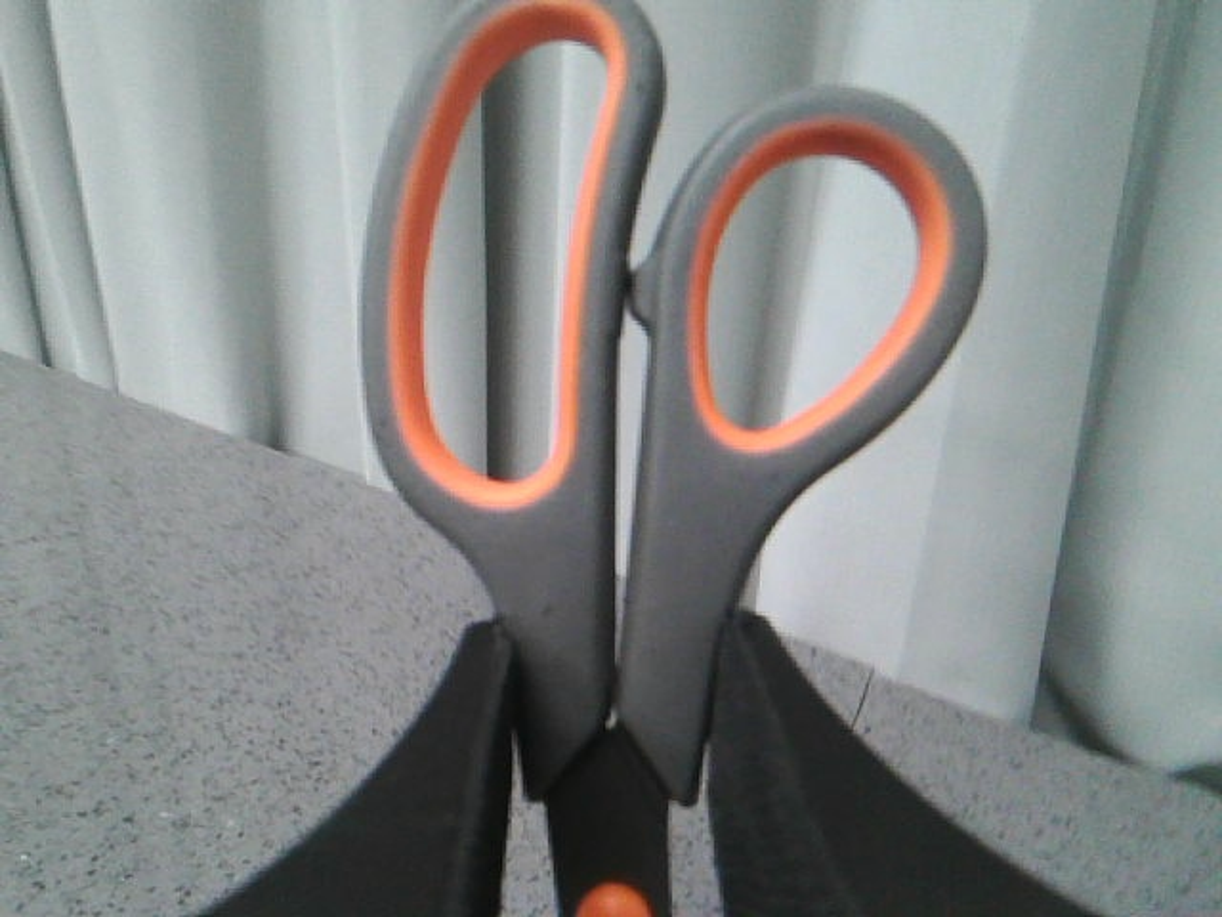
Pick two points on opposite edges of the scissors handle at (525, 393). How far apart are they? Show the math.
Actual size: about 3.2 cm
Opposite edges: (366, 380), (613, 401)
Size in the image = sqrt((613 - 366)^2 + (401 - 380)^2) = 248 px
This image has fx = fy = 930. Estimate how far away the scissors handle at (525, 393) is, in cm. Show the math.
Distance = focal length * actual size / size in the image = 930 * 3.2 / 248 = 12.0 cm
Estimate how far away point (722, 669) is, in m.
0.100
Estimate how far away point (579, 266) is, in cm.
11.3
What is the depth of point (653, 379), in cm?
11.5
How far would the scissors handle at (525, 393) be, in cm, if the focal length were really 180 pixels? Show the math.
Distance = focal length * actual size / size in the image = 180 * 3.2 / 248 = 2.3 cm
